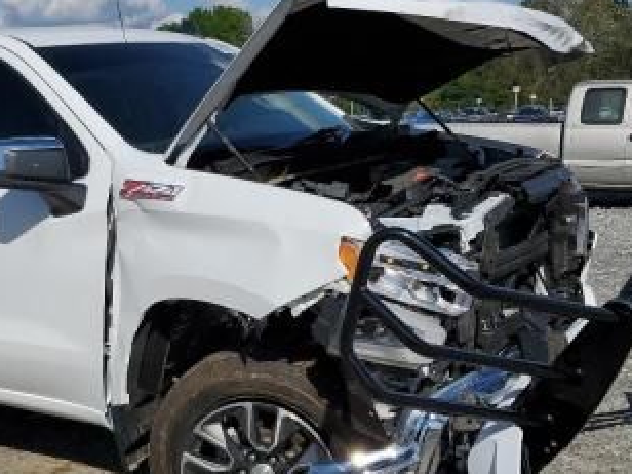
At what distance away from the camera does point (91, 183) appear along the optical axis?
14.1 ft

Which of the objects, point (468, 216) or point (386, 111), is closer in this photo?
point (468, 216)

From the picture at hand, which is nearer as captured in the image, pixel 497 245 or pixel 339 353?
pixel 339 353

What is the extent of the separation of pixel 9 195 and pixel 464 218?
1.80 m

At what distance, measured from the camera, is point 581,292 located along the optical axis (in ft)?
16.5

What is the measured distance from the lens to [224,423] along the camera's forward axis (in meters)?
4.01

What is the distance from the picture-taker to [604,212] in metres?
16.1

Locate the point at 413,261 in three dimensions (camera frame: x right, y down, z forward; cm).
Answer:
(31, 8, 374)

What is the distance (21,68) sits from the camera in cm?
464

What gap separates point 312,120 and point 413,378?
6.06 ft

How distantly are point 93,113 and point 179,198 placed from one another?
2.13 feet

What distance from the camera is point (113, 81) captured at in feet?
15.6

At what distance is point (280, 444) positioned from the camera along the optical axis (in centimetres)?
391

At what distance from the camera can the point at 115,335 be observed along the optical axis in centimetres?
424

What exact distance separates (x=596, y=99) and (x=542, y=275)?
12137 mm

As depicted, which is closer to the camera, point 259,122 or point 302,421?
point 302,421

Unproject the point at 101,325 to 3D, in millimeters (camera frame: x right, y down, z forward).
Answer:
(-811, 333, 4295)

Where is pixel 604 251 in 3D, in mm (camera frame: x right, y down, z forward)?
(2834, 155, 11797)

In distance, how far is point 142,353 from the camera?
4.24 metres

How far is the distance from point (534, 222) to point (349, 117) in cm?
126

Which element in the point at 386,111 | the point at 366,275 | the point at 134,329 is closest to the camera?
the point at 366,275

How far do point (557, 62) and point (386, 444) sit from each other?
2128 mm

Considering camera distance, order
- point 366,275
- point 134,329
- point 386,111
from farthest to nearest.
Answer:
point 386,111
point 134,329
point 366,275
